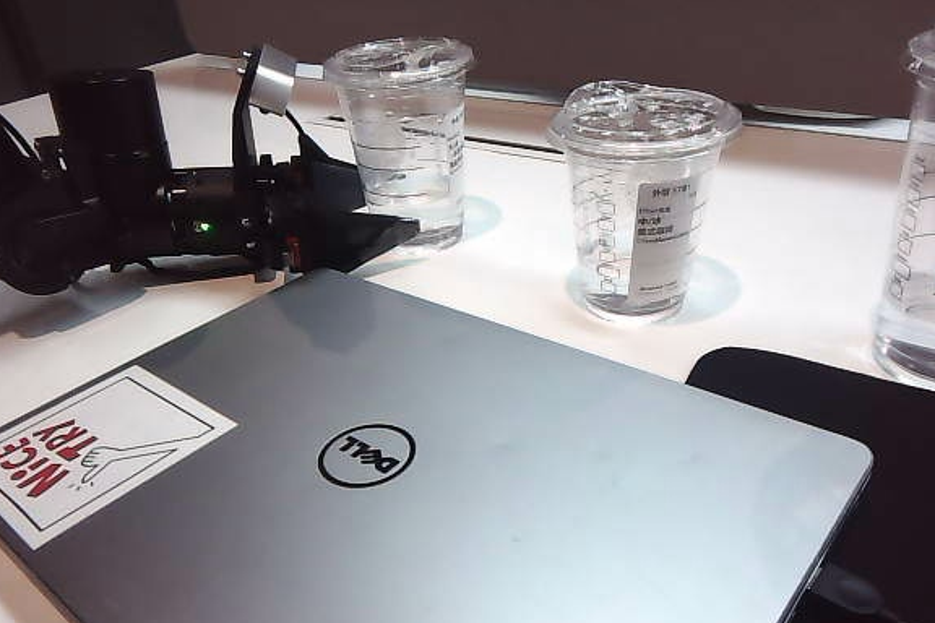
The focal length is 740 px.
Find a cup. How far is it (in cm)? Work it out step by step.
Location: (400, 86)
Endpoints: (389, 213), (400, 38)
Size in the image = √((400 − 389)² + (213 − 38)²) = 175 px
Real size ≈ 10.9 cm
Distance from the camera = focal length × real size / size in the image = 740 × 10.9 / 175 = 46.1 cm
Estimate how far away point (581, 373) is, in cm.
33.3
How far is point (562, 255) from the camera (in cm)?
49.2
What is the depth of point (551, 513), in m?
0.263
